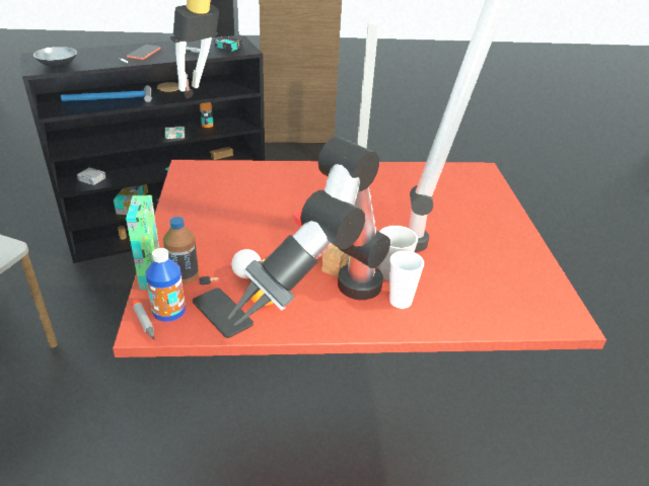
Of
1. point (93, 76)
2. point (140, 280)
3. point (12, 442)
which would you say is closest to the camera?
point (140, 280)

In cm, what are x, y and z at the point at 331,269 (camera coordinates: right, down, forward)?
(1.5, 6.2, 133.0)

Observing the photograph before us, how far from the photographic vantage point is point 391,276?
1.219m

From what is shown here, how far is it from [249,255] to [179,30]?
485 mm

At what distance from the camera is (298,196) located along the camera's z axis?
5.279ft

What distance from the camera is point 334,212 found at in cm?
96.2

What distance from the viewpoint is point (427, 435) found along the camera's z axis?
1898 mm

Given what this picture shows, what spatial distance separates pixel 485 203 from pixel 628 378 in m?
1.053

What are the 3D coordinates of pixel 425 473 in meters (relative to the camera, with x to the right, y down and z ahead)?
(0.315, 0.720, 1.787)

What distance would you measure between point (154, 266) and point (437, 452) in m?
1.187

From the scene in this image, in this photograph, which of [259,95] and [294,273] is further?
[259,95]

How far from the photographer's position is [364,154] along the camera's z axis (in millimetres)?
1011

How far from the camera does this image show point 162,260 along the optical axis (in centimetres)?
112.1

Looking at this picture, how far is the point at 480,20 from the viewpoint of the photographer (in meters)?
1.114

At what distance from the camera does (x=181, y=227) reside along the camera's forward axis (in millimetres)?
1221

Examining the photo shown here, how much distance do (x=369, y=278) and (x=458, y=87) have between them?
0.447m

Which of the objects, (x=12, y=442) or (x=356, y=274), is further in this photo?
(x=12, y=442)
